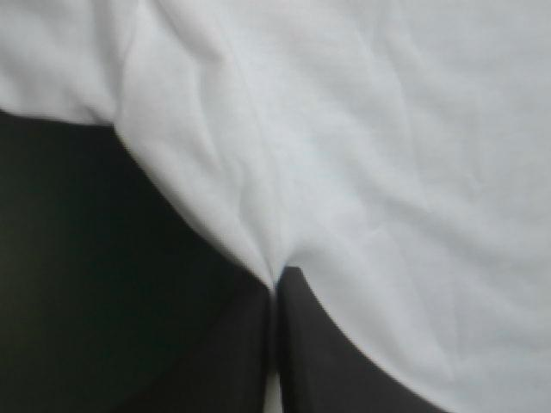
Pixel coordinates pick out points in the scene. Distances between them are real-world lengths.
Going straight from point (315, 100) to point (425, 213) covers 0.068 meters.
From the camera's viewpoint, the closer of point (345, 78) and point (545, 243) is point (345, 78).
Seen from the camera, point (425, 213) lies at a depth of 0.178 meters.
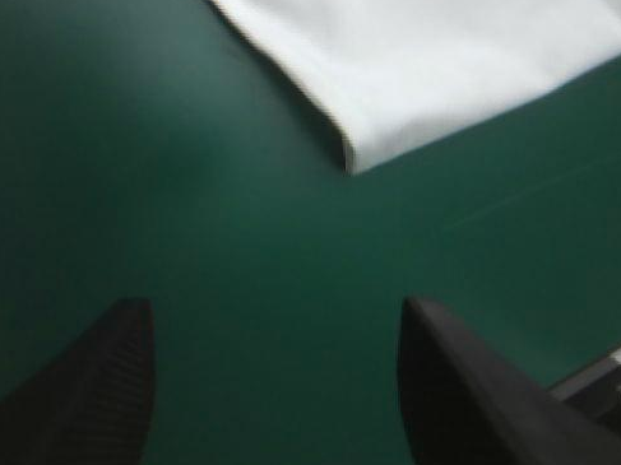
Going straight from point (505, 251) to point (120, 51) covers 0.173 meters.
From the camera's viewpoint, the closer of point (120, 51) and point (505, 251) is point (120, 51).
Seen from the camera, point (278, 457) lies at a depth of 0.260 meters.
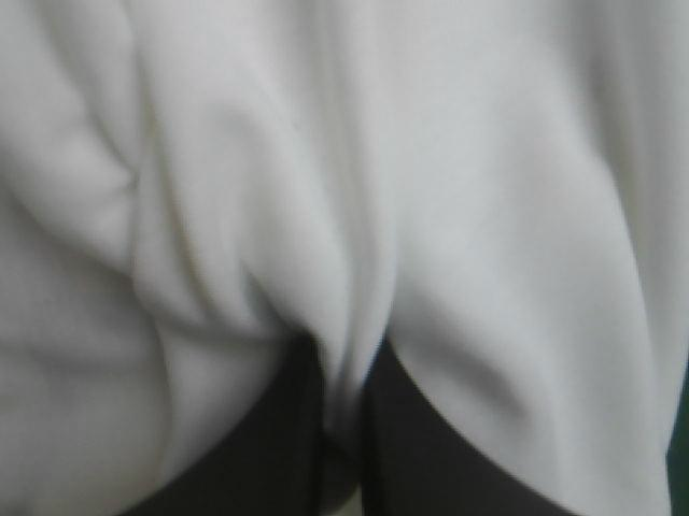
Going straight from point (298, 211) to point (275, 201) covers 0.005 meters.
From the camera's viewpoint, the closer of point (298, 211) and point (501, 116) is point (298, 211).
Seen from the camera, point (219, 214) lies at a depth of 0.099 meters.
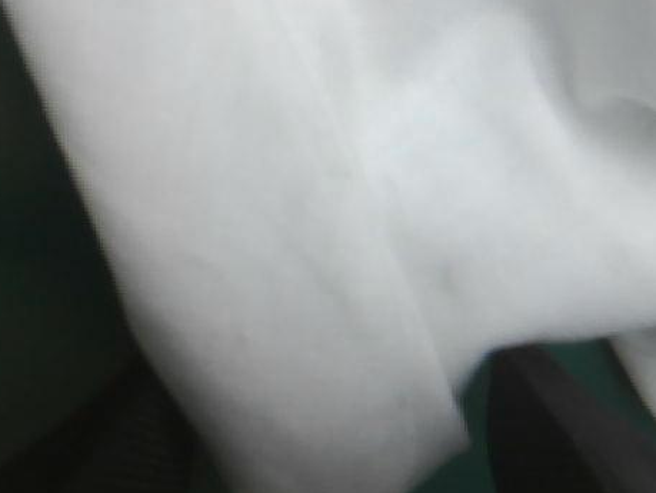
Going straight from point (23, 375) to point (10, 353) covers 0.005 meters.
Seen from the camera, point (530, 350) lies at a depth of 0.111 meters.
